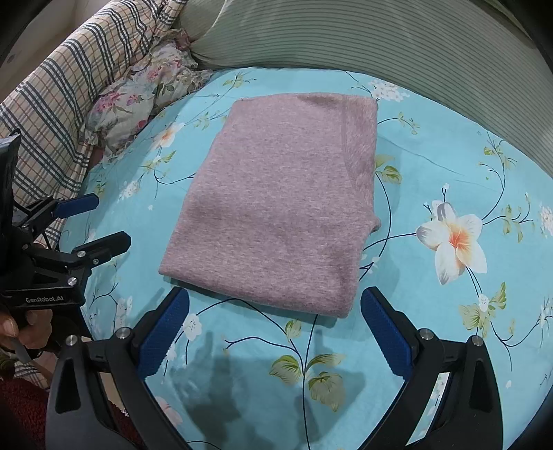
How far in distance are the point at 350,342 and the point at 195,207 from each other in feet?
0.731

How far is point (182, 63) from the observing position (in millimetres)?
454

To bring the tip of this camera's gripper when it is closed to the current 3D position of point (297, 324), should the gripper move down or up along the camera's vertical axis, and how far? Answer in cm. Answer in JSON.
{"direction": "down", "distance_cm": 5.8}

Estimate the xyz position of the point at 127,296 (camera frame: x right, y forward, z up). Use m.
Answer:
(-0.213, 0.243, -0.096)

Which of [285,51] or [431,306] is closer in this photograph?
[431,306]

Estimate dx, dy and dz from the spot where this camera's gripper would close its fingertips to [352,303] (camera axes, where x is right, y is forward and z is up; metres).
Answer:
(0.060, 0.024, -0.021)

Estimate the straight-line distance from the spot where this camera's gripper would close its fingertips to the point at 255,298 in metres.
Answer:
0.067

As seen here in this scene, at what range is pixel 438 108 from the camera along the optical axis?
255 millimetres

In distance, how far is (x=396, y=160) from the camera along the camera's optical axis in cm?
25.4

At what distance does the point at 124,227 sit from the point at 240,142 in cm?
25.3

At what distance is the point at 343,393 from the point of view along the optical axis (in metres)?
0.148

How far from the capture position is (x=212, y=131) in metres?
0.369

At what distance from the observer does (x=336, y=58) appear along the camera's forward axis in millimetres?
318

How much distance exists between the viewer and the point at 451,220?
7.80 inches

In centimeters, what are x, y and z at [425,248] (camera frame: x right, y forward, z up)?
(17.2, 19.9, -2.1)

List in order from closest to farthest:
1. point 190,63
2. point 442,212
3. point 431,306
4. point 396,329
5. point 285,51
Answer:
point 396,329
point 431,306
point 442,212
point 285,51
point 190,63

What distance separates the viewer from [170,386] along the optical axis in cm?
17.6

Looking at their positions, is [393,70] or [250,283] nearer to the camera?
[250,283]

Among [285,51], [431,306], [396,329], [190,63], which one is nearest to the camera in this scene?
[396,329]

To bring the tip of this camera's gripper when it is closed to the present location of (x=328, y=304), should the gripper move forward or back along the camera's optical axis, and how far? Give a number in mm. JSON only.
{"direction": "forward", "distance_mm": 33}

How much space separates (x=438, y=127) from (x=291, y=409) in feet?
1.450

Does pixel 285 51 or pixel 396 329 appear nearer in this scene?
pixel 396 329

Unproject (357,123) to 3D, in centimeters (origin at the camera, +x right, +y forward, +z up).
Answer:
(10.5, 23.0, 13.3)

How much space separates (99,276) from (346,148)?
1.406ft

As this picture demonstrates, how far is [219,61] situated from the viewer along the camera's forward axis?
0.461m

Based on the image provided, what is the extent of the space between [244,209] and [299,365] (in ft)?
0.551

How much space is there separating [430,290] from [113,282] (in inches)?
16.83
